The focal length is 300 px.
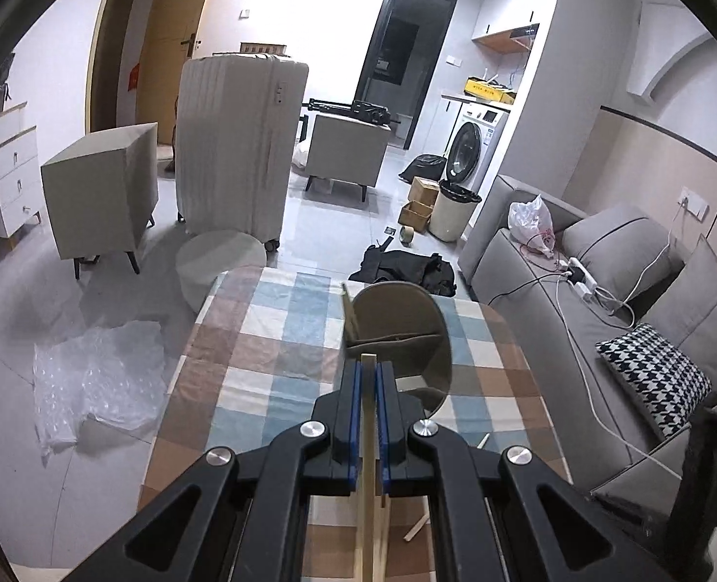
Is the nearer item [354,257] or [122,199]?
[122,199]

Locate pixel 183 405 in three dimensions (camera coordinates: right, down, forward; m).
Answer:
(-0.213, 0.137, 0.302)

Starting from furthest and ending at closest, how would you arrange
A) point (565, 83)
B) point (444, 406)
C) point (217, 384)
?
point (565, 83) > point (444, 406) > point (217, 384)

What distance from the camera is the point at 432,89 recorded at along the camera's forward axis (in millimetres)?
2684

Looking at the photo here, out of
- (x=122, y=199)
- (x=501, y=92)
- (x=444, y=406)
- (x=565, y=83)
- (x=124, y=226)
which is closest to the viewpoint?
(x=444, y=406)

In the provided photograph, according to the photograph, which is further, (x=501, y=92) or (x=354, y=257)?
(x=501, y=92)

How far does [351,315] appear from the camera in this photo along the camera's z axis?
25.2cm

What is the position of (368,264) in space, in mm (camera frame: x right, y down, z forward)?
(36, -100, 1140)

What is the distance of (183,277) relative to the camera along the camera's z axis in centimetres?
71.1

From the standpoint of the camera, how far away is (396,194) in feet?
6.703

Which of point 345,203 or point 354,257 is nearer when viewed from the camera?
point 354,257

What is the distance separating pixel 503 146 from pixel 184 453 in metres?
1.835

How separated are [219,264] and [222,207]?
0.223 metres

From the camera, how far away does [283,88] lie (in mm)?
726

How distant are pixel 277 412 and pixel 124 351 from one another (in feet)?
2.054

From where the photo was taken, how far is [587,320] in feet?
2.258

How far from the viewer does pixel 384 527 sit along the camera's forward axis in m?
0.247

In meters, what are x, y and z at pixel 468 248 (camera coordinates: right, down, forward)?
(0.491, -0.190, 1.279)

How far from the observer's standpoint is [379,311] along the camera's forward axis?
27.9cm

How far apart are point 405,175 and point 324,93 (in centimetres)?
107.7

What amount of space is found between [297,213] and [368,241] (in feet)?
1.307

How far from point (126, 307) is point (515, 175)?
1.930 m

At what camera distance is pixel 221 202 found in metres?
0.851
